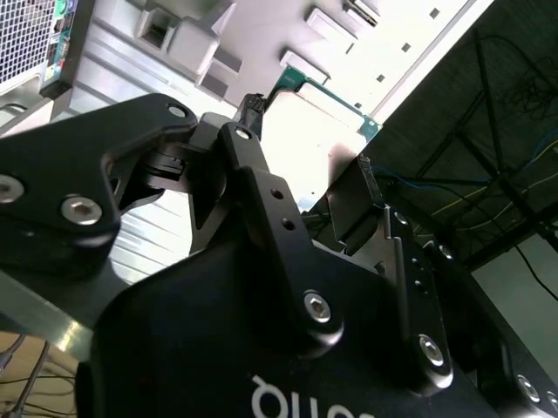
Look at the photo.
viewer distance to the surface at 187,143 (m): 0.106
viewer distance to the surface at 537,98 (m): 1.224
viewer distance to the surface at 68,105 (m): 0.403
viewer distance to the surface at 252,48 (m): 0.369
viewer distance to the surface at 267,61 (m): 0.377
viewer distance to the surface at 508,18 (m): 1.074
